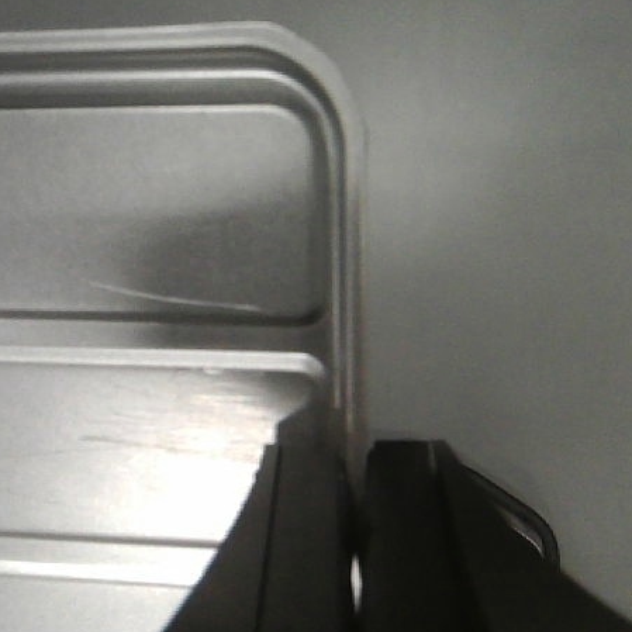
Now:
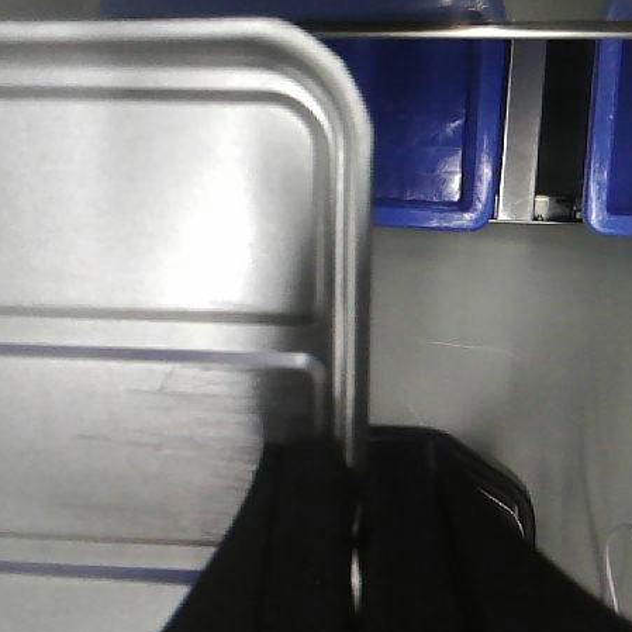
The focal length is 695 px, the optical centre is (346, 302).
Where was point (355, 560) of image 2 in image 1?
on the gripper
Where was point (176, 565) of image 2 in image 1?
hidden
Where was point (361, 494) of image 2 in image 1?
on the gripper
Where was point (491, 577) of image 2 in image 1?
on the gripper
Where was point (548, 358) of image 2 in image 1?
[577, 390]
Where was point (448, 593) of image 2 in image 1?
on the gripper
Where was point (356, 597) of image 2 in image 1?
on the gripper
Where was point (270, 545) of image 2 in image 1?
on the gripper
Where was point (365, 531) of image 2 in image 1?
on the gripper
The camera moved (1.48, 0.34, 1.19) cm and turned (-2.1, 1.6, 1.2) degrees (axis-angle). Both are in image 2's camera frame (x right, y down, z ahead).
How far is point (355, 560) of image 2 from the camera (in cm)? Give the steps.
Same point in image 1: it moves with the camera, so can't triangulate
Estimated depth: about 8.9 cm
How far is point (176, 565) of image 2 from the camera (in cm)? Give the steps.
Same point in image 1: hidden, so can't triangulate
Estimated depth: about 14.4 cm
